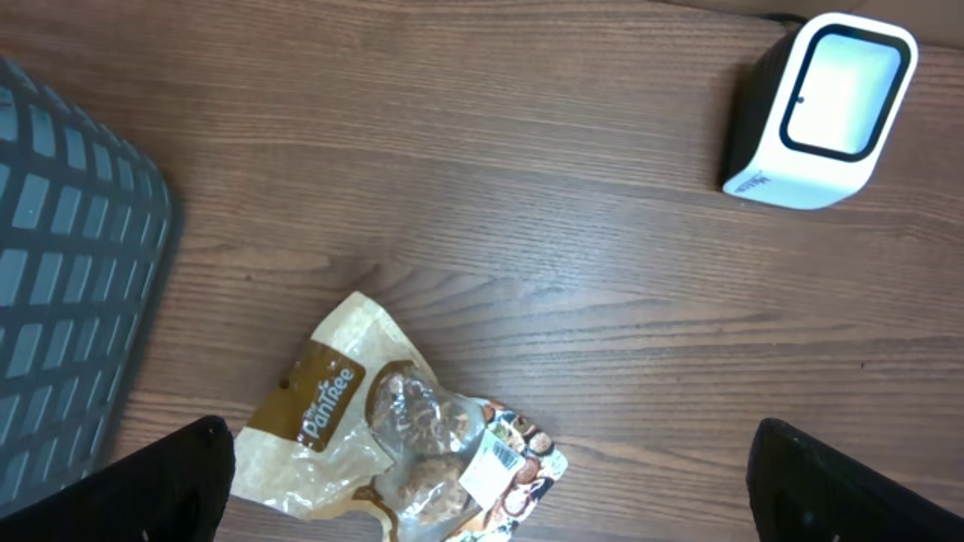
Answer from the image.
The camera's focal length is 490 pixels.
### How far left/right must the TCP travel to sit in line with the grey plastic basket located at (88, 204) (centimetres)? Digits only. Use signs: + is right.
-22

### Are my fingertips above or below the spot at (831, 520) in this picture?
above

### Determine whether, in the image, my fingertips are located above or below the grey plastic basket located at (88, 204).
below

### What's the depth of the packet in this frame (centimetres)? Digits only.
35

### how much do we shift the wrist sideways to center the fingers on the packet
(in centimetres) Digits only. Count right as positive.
-9

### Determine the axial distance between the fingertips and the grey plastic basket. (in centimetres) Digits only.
19

